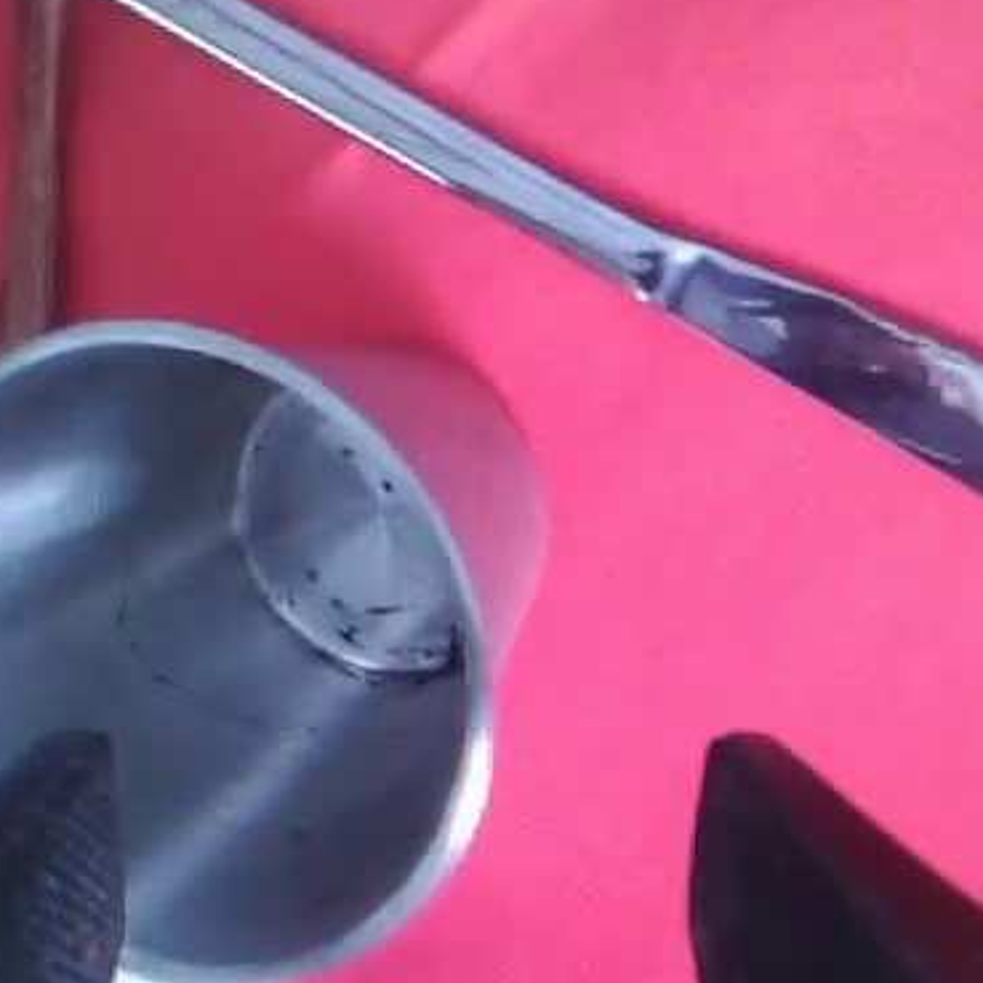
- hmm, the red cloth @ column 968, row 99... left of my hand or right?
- right
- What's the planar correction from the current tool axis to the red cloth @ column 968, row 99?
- 3.1 in right, 2.2 in up
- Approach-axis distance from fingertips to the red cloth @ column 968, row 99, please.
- 3.4 in
